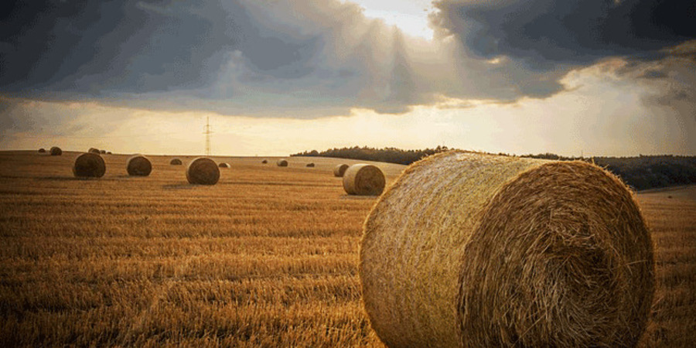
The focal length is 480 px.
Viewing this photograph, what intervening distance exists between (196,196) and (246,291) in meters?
11.6

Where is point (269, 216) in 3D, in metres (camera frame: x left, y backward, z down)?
(2.01, -12.38, 1.08)

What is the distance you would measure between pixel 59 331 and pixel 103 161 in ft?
76.2

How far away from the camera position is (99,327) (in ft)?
15.6

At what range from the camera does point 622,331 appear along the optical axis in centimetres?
438

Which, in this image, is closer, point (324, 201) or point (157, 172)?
point (324, 201)

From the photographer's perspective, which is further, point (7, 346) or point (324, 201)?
point (324, 201)

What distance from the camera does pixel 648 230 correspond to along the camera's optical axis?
4.70 m

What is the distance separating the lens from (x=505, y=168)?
170 inches

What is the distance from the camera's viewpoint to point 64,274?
6.58 meters

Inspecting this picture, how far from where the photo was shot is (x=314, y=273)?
6.99 meters

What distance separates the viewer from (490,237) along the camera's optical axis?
3920 mm

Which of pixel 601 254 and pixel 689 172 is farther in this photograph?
pixel 689 172

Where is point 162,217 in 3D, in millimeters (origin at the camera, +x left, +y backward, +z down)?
(4472, -11656, 1055)

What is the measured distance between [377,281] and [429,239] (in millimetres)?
740

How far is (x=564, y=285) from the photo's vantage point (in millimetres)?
3996

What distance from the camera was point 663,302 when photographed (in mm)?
6020

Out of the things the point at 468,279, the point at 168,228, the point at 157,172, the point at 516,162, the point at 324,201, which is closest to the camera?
the point at 468,279

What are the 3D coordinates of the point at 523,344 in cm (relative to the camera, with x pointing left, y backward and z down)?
(-138, -379, 134)

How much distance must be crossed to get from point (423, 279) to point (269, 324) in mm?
1803

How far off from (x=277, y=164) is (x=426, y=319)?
4742cm

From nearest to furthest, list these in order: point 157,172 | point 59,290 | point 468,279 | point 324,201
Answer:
point 468,279 < point 59,290 < point 324,201 < point 157,172

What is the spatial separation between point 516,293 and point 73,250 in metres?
7.23
